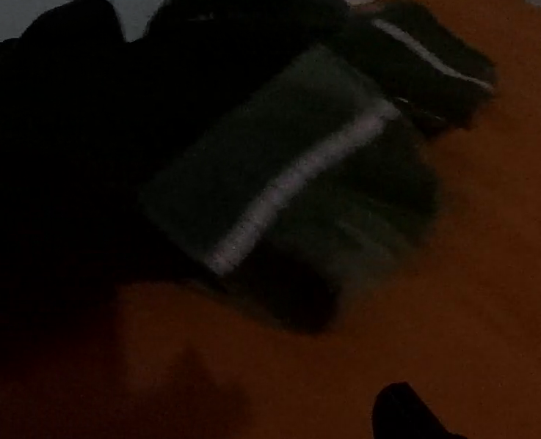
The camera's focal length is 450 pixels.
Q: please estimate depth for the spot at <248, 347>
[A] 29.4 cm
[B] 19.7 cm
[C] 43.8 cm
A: [A]
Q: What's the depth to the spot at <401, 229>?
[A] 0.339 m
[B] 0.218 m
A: [A]
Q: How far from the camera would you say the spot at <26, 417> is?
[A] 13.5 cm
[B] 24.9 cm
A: [B]
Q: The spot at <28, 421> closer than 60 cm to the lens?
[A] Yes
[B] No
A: [A]
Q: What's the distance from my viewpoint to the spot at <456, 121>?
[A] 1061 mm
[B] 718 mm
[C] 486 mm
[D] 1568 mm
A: [C]
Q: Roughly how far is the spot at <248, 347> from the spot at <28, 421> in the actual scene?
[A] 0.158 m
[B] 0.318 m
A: [A]
